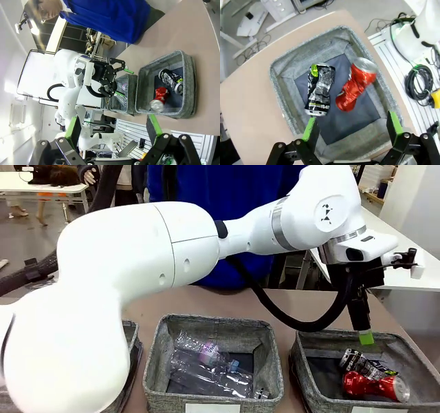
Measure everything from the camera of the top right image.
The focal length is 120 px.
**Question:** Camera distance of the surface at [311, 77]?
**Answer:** 296mm

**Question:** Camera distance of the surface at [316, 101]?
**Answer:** 276mm

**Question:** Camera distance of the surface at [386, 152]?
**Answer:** 295mm

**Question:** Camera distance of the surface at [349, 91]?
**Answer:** 265mm

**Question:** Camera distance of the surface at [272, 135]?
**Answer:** 326mm

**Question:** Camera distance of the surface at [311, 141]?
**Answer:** 108mm

